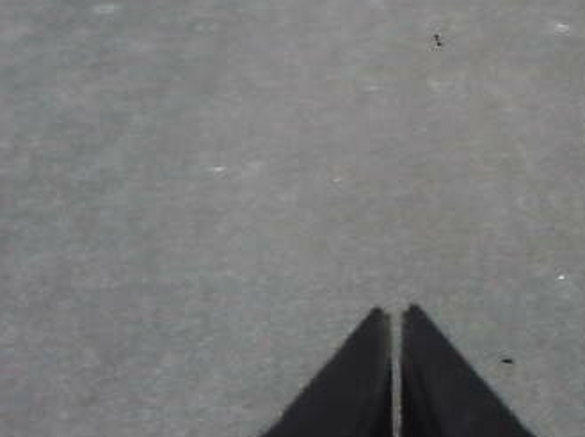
* **the point at (553, 77) depth from viewpoint:** 41.4 cm
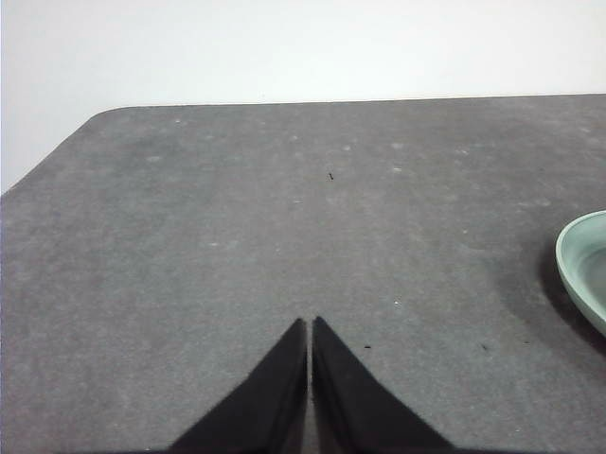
* **the point at (5, 64) depth from viewpoint:** 63.2 cm
